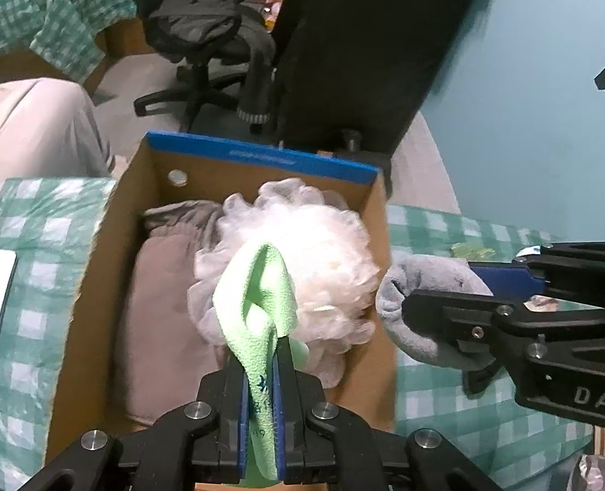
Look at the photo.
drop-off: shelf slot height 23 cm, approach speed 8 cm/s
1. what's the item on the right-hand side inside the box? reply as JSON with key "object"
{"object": "white mesh bath pouf"}
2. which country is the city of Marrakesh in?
Morocco
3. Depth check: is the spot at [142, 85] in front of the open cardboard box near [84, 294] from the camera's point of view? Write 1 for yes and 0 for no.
0
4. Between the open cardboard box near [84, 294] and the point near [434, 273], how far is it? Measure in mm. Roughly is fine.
219
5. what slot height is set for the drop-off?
23 cm
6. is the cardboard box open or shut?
The box is open at the top.
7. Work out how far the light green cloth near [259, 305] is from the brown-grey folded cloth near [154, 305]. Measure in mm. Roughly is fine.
171
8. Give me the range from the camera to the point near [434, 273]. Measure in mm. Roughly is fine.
140
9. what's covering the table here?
Green and white checkered tablecloth
